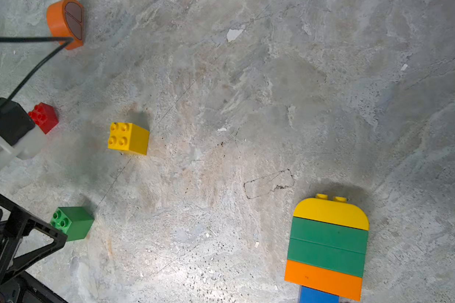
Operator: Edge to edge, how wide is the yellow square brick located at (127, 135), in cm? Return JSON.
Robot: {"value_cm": 3.4}
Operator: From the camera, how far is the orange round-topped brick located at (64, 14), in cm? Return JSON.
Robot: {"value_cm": 36.6}
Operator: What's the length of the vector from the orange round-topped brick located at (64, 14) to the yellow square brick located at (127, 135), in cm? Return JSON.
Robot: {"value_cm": 21.6}
